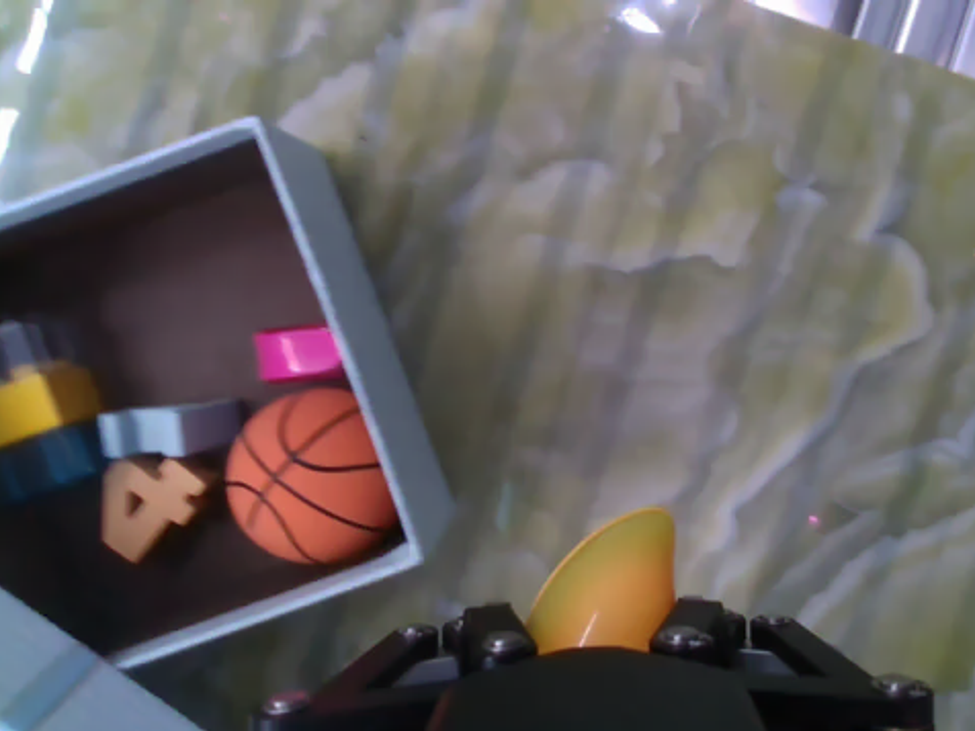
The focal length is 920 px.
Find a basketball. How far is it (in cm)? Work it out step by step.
Position in the image: (306, 480)
Edge pixels: (276, 399), (331, 563)
Apparent span = sqrt((331 - 276)^2 + (563 - 399)^2) = 173 px
Actual span ≈ 5.6 cm
Distance = focal length * actual span / apparent span = 920 * 5.6 / 173 = 29.8 cm
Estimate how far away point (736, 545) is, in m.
0.360
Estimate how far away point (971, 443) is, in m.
0.359
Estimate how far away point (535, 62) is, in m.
0.344
